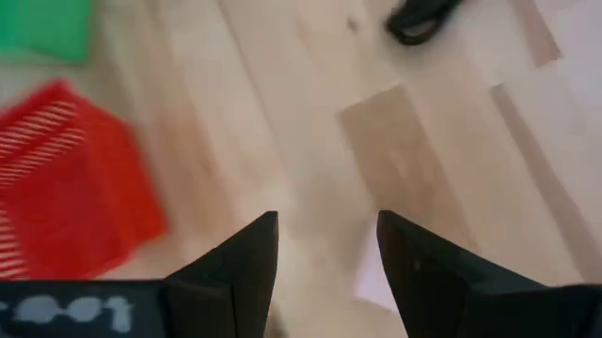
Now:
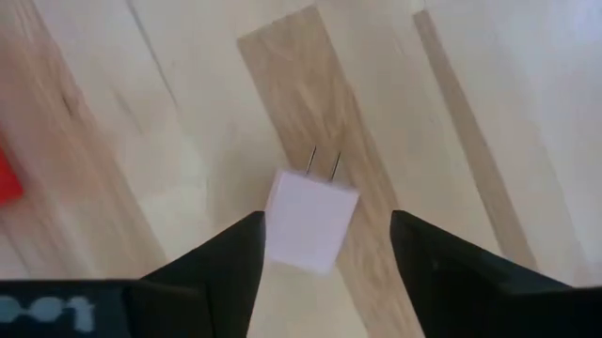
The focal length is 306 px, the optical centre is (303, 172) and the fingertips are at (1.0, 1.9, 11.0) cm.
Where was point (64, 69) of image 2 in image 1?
[206, 142]
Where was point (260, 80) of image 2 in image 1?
[355, 146]
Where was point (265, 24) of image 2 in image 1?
[361, 100]
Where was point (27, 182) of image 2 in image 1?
[171, 224]
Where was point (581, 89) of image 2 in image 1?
out of view
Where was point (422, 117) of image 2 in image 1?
[504, 178]
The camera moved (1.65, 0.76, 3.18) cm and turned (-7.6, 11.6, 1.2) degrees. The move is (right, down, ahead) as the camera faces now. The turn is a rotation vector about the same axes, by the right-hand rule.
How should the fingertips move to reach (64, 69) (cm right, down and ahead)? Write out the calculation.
Match in image 1: (206, 142)
Lens distortion: small
Without the rotation = (206, 142) rotated by (7.6, -11.6, -1.2) degrees = (128, 98)
Parallax in x = 128 − 64 = 64 px
Pixels from centre = 128 − 303 = -175 px
Depth = (focal length × move right − pixels from centre × move ahead) ÷ parallax = (306 × 1.65 − (-175) × 3.18) ÷ 64 = (504.9 − (-556.5)) ÷ 64 = 1061.4 ÷ 64 = 16.6 cm
Right of the camera ≈ -13.2 cm
Down from the camera ≈ -5.7 cm
Offset = (right, down, depth) − fingertips = (-13.2, -5.7, 16.6) − (1.0, 1.9, 11.0) = (-14.2, -7.6, 5.6) cm
If I closed now, would that point be between the fingertips? no
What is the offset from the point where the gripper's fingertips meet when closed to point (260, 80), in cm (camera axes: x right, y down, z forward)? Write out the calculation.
Match in image 1: (355, 146)
Lens distortion: small
Without the rotation = (355, 146) rotated by (7.6, -11.6, -1.2) degrees = (292, 104)
Parallax in x = 292 − 260 = 32 px
Pixels from centre = 292 − 303 = -11 px
Depth = (focal length × move right − pixels from centre × move ahead) ÷ parallax = (306 × 1.65 − (-11) × 3.18) ÷ 32 = (504.9 − (-34.98)) ÷ 32 = 539.88 ÷ 32 = 16.9 cm
Right of the camera = (x − centre x) × depth ÷ focal length = (260 − 303) × 16.9 ÷ 306 = -2.4 cm
Down from the camera = (y − centre y) × depth ÷ focal length = (80 − 172) × 16.9 ÷ 306 = -5.1 cm
Offset = (right, down, depth) − fingertips = (-2.4, -5.1, 16.9) − (1.0, 1.9, 11.0) = (-3.4, -7.0, 5.9) cm
If I closed now, would that point be between the fingertips? no
